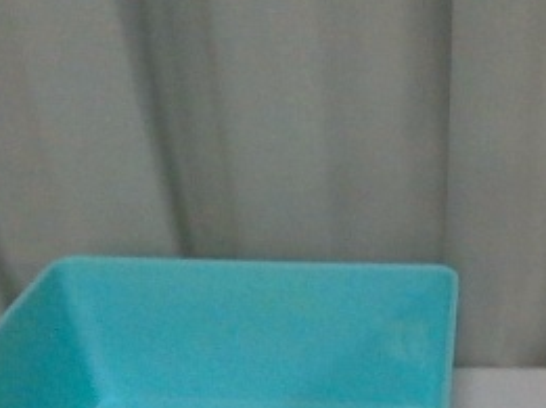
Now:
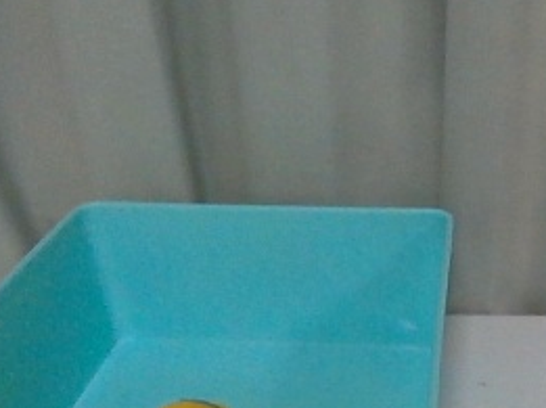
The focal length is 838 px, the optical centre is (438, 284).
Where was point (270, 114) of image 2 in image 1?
[261, 162]
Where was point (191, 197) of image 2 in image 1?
[177, 248]
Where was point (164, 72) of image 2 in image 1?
[144, 118]
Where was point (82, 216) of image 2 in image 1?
[58, 274]
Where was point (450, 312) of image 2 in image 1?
[456, 369]
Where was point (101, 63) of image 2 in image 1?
[76, 109]
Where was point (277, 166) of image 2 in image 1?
[268, 216]
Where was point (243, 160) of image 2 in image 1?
[232, 209]
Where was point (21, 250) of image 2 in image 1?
out of view
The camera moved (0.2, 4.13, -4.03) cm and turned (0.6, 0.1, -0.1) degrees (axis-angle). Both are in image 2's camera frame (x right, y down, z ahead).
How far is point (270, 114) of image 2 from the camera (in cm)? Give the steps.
Match in image 1: (261, 162)
Lens distortion: small
Corrected for the turn = (261, 162) rotated by (-0.6, -0.1, 0.1) degrees = (260, 171)
Disparity in y = 171 - 114 = 57 px
Pixels from centre = 171 - 284 = -113 px
Depth = (focal length × move down - pixels from centre × move ahead) / disparity = (838 × 4.13 - (-113) × (-4.03)) / 57 = (3460.94 - 455.39) / 57 = 3005.55 / 57 = 52.7 cm
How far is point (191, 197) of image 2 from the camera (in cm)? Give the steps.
Match in image 1: (177, 248)
Lens distortion: small
Corrected for the turn = (177, 248) rotated by (-0.6, -0.1, 0.1) degrees = (176, 256)
Disparity in y = 256 - 197 = 59 px
Pixels from centre = 256 - 284 = -28 px
Depth = (focal length × move down - pixels from centre × move ahead) / disparity = (838 × 4.13 - (-28) × (-4.03)) / 59 = (3460.94 - 112.84) / 59 = 3348.1 / 59 = 56.7 cm
